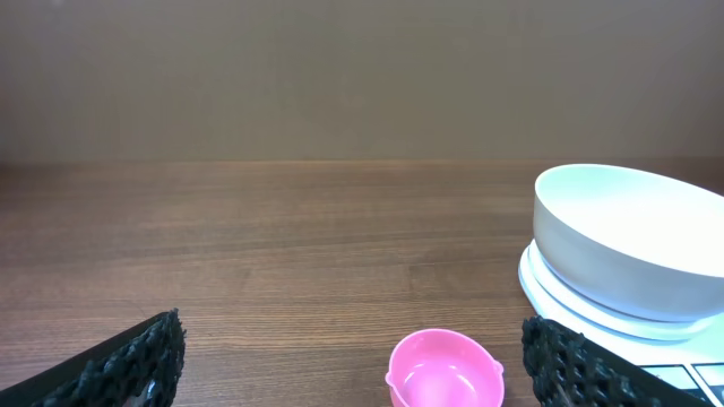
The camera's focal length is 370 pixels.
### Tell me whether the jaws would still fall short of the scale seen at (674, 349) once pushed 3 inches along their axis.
Yes

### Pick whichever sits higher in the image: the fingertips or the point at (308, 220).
In the image, the point at (308, 220) appears higher than the fingertips.

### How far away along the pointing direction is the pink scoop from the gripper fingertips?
4.6 inches ahead.

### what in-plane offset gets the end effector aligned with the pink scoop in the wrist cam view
You'd go 2.5 inches right and 6.3 inches down.

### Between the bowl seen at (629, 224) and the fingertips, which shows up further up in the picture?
The bowl seen at (629, 224) is further up in the picture.

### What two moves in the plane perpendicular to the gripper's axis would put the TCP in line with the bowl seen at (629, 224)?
It's 10.2 inches right and 4.0 inches down in the gripper's frame.

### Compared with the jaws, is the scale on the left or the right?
My answer: right.

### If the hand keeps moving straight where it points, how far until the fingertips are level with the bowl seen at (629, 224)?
9.4 inches ahead.

